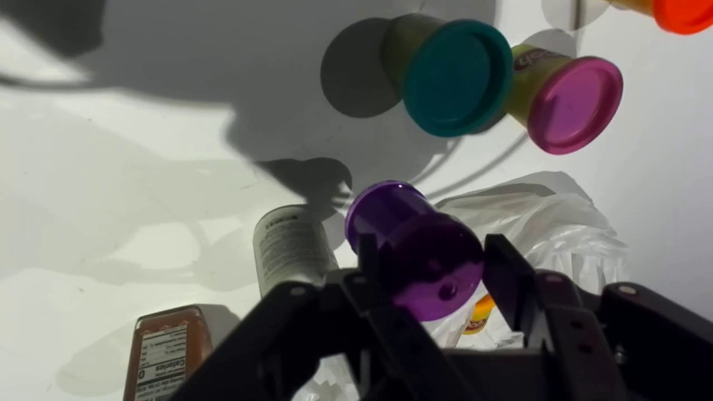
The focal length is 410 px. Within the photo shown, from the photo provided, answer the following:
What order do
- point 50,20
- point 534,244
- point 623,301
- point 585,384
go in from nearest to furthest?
point 585,384 < point 623,301 < point 50,20 < point 534,244

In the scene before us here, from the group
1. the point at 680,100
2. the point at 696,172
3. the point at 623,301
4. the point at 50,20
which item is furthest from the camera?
the point at 696,172

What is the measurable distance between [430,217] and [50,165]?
0.186 m

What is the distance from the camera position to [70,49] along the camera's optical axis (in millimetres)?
177

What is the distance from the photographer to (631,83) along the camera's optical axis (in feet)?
0.937

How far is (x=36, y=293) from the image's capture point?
0.783ft

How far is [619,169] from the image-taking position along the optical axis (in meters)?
0.335

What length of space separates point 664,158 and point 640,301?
0.995ft

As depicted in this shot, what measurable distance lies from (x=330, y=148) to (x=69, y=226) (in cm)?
14.9

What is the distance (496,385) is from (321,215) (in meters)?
0.193

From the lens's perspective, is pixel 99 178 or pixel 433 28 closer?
pixel 433 28

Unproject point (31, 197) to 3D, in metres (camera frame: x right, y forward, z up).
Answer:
(-0.166, 0.207, 0.003)

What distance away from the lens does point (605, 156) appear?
1.053ft

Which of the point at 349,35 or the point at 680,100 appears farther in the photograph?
the point at 680,100

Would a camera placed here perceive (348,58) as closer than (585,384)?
No

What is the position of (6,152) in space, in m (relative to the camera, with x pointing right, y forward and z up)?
(-0.165, 0.192, 0.024)

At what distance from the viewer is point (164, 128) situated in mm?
207

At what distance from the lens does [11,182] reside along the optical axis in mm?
200

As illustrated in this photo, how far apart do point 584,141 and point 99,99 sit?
9.75 inches

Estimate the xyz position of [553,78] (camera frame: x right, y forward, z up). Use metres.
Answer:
(0.095, 0.199, 0.061)

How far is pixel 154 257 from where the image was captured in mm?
249

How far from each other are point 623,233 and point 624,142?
11.8 centimetres

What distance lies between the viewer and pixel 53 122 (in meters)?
0.191
